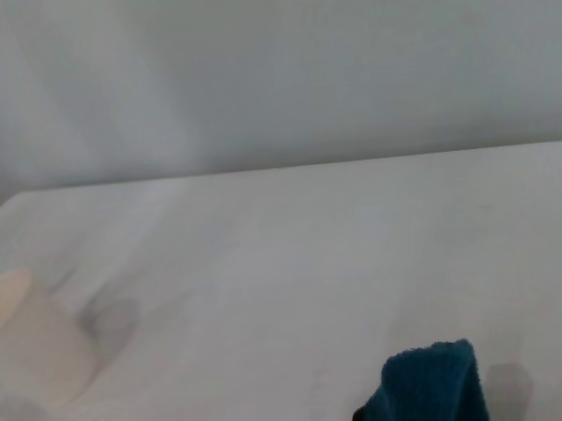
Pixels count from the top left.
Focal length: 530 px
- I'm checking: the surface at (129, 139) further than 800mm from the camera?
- No.
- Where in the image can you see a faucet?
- Not in view.
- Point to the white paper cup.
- (36, 347)
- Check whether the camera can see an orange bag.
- No.
